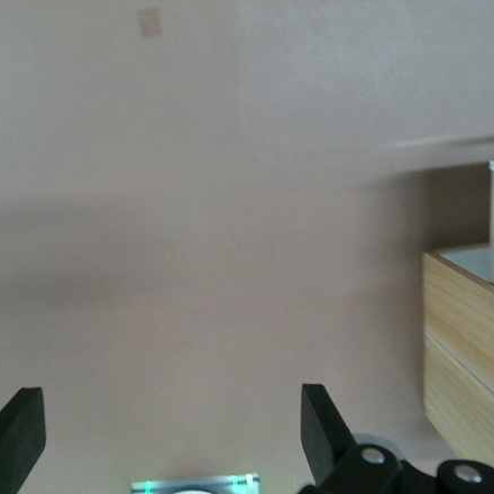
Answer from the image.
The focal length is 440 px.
On which side, left or right, of the fingers is the casing @ 479,348? Tell me briefly. That's right.
Along the approach vector, what's the offset from the TCP to the casing @ 479,348 in mm? Tell me briefly. 303 millimetres or so.
